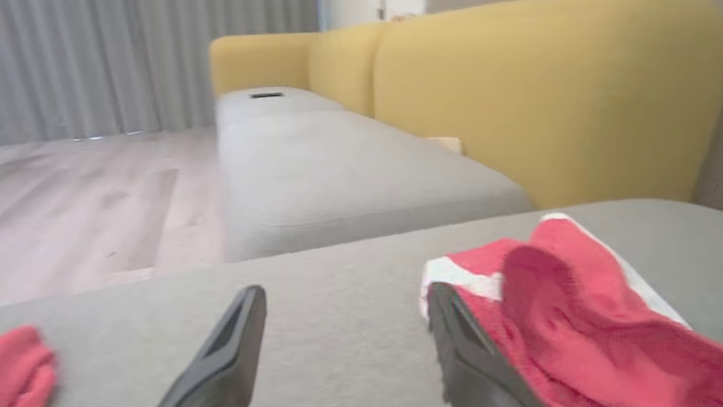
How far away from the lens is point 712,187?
0.848m

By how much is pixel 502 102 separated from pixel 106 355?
0.907 m

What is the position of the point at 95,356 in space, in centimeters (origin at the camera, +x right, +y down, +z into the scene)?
(-20.8, 11.9, 29.8)

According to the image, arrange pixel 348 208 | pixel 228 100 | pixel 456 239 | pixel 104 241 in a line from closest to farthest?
pixel 456 239, pixel 348 208, pixel 104 241, pixel 228 100

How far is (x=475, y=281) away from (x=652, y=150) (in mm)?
659

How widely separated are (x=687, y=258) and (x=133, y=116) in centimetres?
389.9

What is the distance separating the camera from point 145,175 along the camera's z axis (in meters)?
2.267

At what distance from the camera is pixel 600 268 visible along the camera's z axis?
1.017ft

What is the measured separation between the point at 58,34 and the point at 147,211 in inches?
95.12

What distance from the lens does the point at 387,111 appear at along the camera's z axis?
5.397 feet

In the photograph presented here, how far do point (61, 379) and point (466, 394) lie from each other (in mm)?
323

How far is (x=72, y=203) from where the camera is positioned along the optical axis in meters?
1.822

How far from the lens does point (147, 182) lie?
83.05 inches

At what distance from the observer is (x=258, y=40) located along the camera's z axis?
283.8 cm

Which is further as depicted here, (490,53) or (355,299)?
(490,53)

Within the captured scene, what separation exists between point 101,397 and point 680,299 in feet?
1.554

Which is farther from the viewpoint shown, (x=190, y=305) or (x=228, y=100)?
(x=228, y=100)

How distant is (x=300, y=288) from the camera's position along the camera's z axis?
390 mm

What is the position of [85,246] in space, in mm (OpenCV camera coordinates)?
(-977, 150, 1399)

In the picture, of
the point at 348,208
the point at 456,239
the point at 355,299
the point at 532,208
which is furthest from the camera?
the point at 532,208

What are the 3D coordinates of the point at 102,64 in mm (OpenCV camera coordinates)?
(-2061, -1108, 3324)

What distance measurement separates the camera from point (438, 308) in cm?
9.6
